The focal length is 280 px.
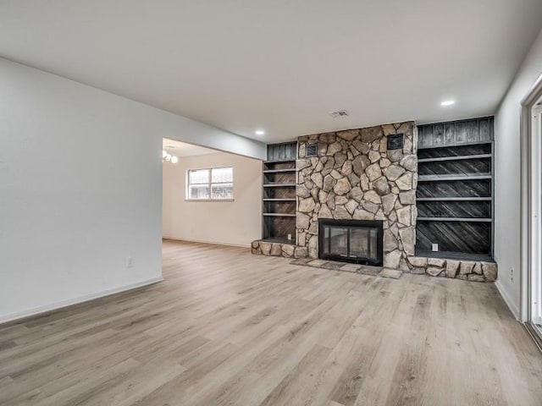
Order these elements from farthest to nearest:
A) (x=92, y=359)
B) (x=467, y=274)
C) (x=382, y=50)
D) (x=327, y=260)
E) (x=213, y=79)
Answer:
(x=327, y=260) → (x=467, y=274) → (x=213, y=79) → (x=382, y=50) → (x=92, y=359)

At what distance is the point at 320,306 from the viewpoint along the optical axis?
329cm

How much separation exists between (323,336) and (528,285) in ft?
6.71

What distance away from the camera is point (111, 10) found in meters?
2.08

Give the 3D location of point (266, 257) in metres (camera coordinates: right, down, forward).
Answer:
(-0.10, 1.19, 6.22)

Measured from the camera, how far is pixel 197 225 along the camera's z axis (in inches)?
334

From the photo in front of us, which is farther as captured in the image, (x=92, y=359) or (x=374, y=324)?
(x=374, y=324)

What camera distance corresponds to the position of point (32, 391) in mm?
1787

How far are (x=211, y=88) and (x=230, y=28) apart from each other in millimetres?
1275

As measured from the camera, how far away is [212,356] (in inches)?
86.4

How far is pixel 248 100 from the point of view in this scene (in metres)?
3.90

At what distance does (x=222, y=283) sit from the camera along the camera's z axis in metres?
4.20

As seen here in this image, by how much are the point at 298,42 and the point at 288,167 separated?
457cm

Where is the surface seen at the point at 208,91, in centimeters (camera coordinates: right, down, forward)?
(-79, -141, 360)

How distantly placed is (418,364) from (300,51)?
2.78 meters

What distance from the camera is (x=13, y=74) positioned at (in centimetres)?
287

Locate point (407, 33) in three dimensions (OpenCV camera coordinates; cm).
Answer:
(113, -140, 234)

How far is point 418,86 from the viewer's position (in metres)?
3.43

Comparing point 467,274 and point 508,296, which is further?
point 467,274

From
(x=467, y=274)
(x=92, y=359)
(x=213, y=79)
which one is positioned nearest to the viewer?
(x=92, y=359)

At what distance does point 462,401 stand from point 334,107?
3.63 m

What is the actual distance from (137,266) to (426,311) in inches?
146

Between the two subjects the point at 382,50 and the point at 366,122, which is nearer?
the point at 382,50
